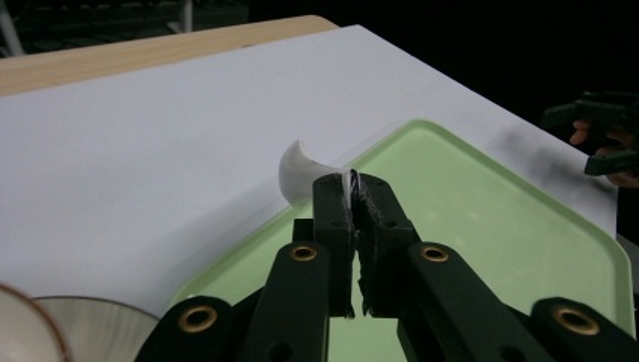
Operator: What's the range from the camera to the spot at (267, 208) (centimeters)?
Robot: 26.7 cm
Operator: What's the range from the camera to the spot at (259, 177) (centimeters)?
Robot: 28.8 cm
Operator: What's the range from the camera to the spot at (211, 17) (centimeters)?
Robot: 205.8 cm
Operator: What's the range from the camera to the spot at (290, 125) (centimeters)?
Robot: 35.3 cm
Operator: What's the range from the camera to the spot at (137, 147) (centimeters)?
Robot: 27.2 cm
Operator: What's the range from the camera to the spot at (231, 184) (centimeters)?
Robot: 27.3 cm
